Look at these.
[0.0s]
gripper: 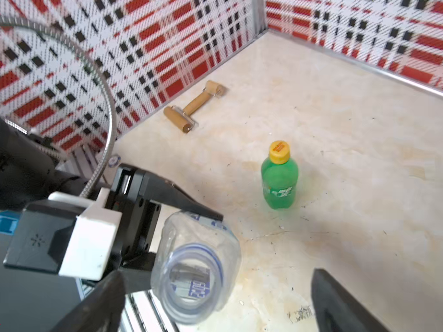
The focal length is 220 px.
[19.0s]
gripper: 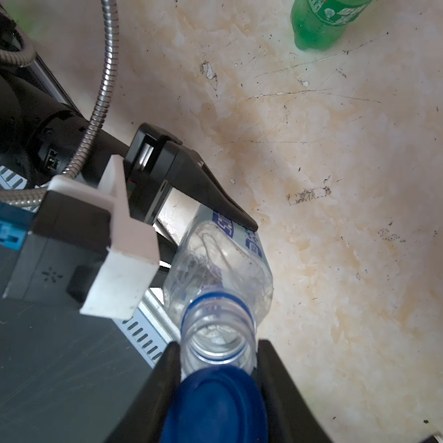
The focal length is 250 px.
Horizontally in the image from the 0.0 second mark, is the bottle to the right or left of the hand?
right
